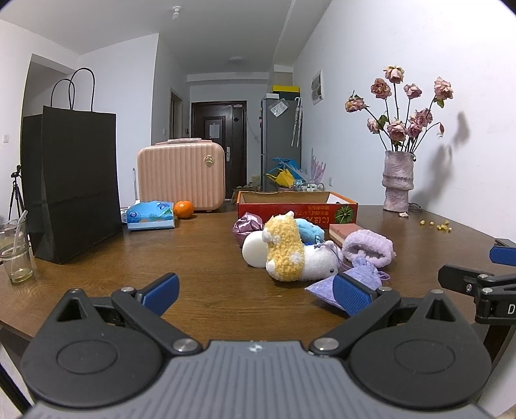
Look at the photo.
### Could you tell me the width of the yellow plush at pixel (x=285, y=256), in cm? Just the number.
5.2

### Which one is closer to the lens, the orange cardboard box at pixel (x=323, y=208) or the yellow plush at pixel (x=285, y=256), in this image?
yellow plush

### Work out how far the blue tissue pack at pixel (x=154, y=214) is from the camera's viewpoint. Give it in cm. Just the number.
60.5

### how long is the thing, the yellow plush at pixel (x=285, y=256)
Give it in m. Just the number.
0.100

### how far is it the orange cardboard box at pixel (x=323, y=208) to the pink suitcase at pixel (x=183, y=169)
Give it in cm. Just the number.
46.1

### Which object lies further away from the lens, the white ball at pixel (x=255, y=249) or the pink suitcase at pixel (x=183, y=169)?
pink suitcase

